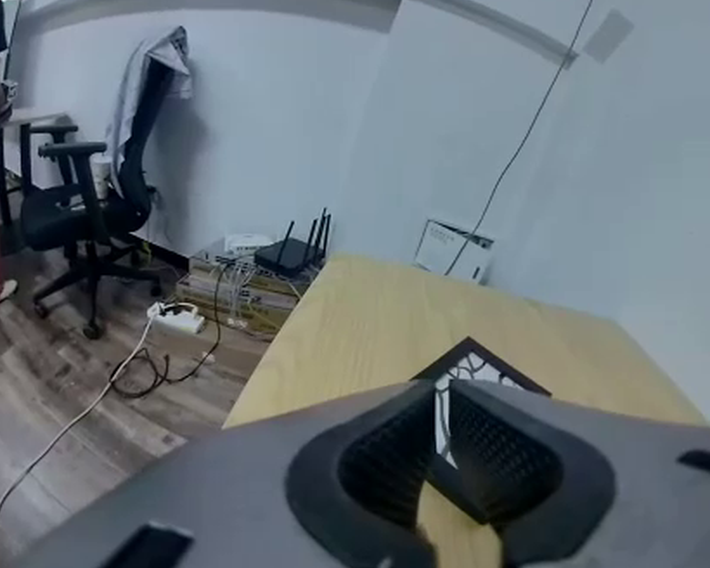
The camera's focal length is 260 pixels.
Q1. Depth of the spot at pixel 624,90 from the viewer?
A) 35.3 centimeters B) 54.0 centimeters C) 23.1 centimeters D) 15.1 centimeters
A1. A

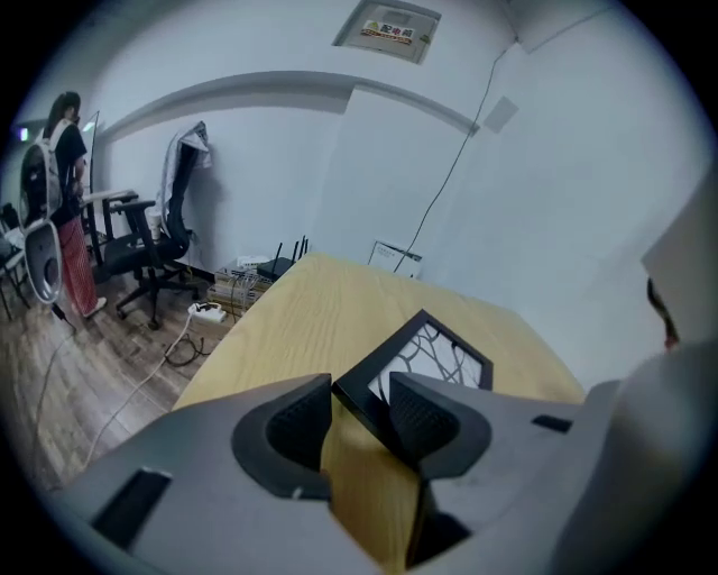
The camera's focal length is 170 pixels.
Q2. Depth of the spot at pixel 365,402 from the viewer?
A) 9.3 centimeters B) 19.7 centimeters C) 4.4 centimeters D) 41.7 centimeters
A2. A

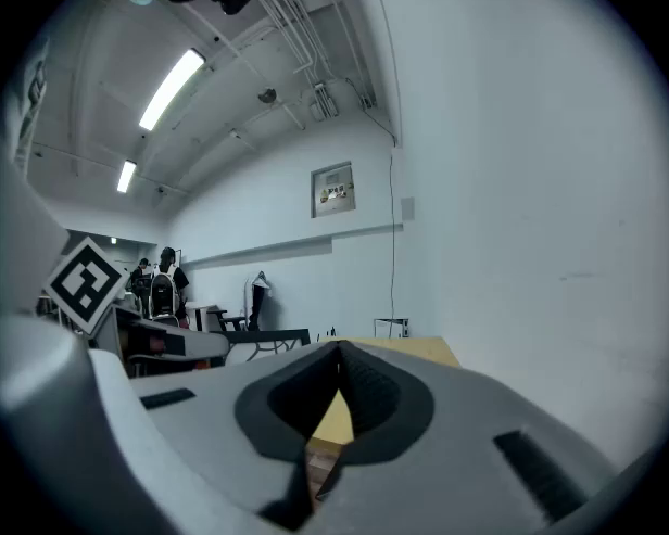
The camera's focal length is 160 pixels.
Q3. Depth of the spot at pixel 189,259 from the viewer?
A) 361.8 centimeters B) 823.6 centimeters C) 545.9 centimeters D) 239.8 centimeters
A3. D

